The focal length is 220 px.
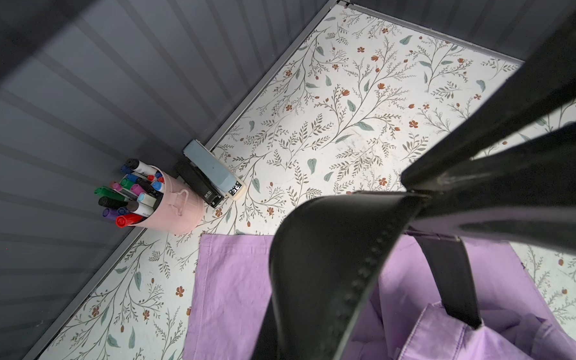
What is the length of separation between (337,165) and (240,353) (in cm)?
34.1

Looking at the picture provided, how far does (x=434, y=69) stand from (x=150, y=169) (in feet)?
1.885

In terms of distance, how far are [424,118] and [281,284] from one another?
46.5 centimetres

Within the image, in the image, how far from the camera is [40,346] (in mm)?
414

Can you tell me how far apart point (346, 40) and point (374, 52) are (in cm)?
7.4

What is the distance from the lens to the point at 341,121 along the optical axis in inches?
17.77

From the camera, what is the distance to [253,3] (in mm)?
425

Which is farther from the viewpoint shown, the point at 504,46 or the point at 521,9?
the point at 504,46

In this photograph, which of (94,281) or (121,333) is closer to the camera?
(121,333)

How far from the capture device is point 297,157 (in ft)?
1.452

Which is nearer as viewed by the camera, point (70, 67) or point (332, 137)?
point (70, 67)

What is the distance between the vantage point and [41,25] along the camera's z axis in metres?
0.239

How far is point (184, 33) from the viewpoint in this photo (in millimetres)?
357

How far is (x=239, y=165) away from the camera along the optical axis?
18.06 inches

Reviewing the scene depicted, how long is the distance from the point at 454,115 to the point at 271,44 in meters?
0.420

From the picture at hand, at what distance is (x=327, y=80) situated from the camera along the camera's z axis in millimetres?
492

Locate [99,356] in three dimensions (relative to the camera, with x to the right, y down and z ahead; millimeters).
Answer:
(-333, 291, 386)

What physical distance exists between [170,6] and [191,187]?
273 mm

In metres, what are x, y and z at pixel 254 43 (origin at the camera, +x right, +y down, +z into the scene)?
(-0.074, -0.284, 0.479)

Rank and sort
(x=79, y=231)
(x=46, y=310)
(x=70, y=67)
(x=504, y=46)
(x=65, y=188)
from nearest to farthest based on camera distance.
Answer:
(x=70, y=67), (x=65, y=188), (x=79, y=231), (x=46, y=310), (x=504, y=46)

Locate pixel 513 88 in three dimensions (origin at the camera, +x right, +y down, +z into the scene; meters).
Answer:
(0.064, -0.024, 0.060)

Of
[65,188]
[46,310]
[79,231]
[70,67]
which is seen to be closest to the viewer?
[70,67]

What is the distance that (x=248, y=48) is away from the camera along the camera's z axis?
47.4 centimetres
